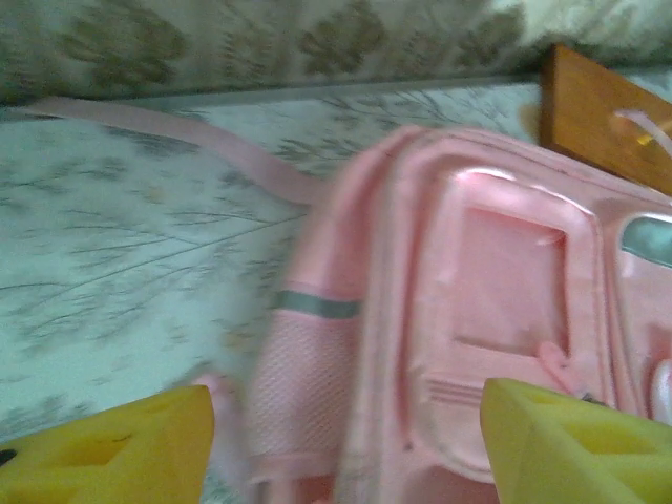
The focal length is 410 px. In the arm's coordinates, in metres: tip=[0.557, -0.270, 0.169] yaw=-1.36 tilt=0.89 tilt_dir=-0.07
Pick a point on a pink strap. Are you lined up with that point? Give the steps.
Pink strap: pixel (179, 128)
Spot straight below the gripper: (271, 411)
Error right in the image: about -0.064 m
Error up in the image: about 0.166 m
Image right, in the arm's axes = (cos(yaw), sin(yaw)) = (cos(-1.36), sin(-1.36)) = (0.209, -0.978)
Image up, in the arm's axes = (-sin(yaw), cos(yaw)) = (0.978, 0.209)
Move = error right * image right + error up * image up = -0.064 * (0.209, -0.978) + 0.166 * (0.978, 0.209) = (0.149, 0.097) m
Target = tip + move = (0.557, -0.270) + (0.149, 0.097) = (0.706, -0.173) m
Distance to move = sqrt(0.149^2 + 0.097^2) = 0.178 m
Lined up (within 0.02 m)? 0.178 >= 0.02, so no
